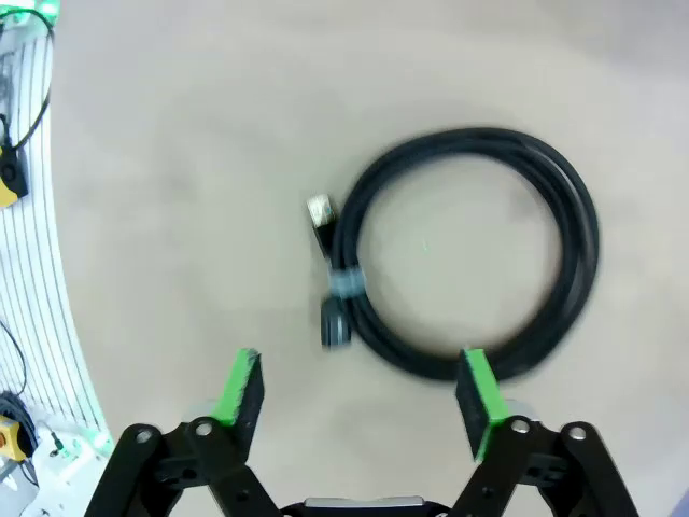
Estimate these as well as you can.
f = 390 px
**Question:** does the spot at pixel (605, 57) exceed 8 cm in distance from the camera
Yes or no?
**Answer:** Yes.

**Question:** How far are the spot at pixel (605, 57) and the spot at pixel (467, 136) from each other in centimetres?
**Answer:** 10.1 cm.

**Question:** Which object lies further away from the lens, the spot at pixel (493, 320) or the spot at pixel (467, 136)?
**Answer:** The spot at pixel (493, 320).

